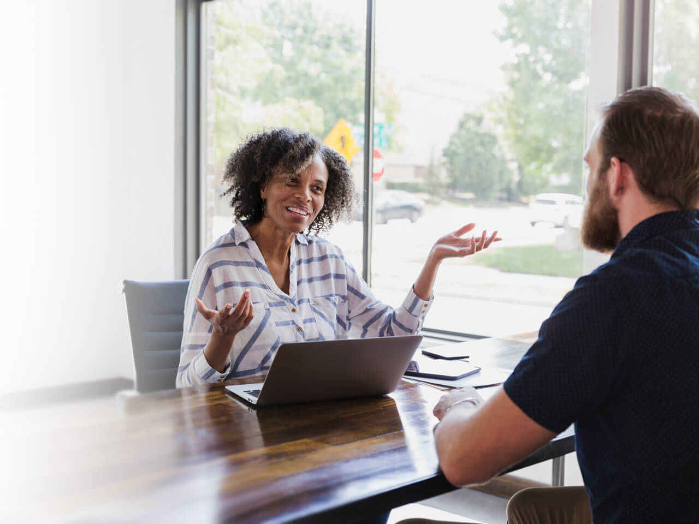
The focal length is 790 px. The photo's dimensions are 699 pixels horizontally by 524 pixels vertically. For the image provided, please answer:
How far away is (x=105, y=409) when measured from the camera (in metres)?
1.55

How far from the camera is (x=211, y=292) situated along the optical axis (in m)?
2.04

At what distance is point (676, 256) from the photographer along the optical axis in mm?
1160

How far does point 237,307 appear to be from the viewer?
1652 millimetres

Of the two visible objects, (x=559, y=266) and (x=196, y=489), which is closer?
(x=196, y=489)

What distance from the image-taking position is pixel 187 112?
15.2 ft

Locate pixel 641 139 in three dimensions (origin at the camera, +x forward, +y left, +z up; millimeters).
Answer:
(1228, -443, 186)

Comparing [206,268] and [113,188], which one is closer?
[206,268]

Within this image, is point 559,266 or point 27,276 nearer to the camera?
point 559,266

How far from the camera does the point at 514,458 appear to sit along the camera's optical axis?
45.8 inches

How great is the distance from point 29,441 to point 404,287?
270 cm

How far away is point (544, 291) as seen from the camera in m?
3.39

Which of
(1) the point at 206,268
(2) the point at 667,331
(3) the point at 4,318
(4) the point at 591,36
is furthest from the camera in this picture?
(3) the point at 4,318

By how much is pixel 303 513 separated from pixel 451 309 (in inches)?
108

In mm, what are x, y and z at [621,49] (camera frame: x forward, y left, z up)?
(2994, -1008, 788)

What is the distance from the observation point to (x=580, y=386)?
1099 mm

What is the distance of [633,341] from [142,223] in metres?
4.02

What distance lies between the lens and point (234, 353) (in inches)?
78.8

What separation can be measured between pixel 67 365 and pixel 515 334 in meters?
2.85

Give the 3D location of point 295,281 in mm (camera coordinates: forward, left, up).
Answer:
(2167, 148, -55)

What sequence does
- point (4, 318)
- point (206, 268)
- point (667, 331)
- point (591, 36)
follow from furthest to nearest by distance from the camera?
point (4, 318) → point (591, 36) → point (206, 268) → point (667, 331)

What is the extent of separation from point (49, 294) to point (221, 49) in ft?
5.69

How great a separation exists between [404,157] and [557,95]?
0.82 m
